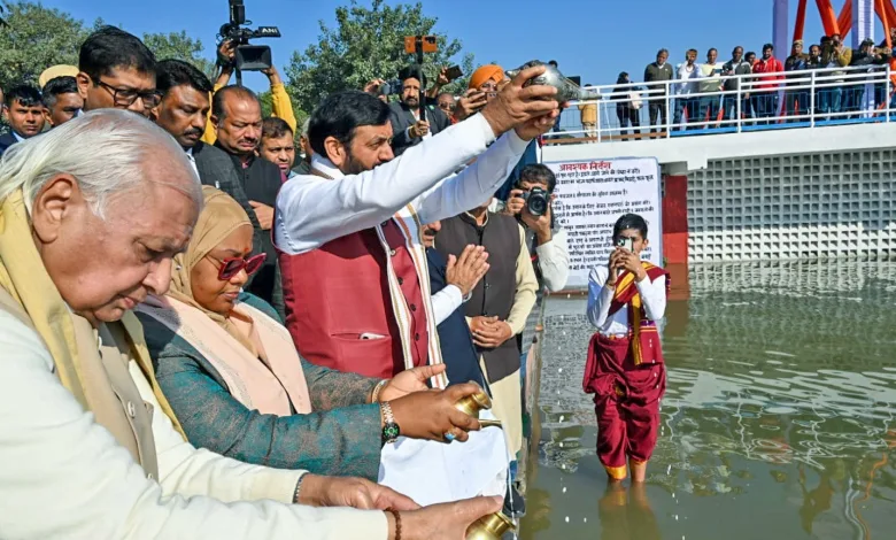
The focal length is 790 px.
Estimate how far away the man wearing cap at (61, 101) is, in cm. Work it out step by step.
Edges: (55, 77), (67, 120)
True span ≈ 23.0 cm
Span in pixels = sqrt((67 - 55)^2 + (120 - 77)^2) = 45 px
Distance from the camera = focal length * true span / span in pixels = 790 * 23.0 / 45 = 403.8 cm
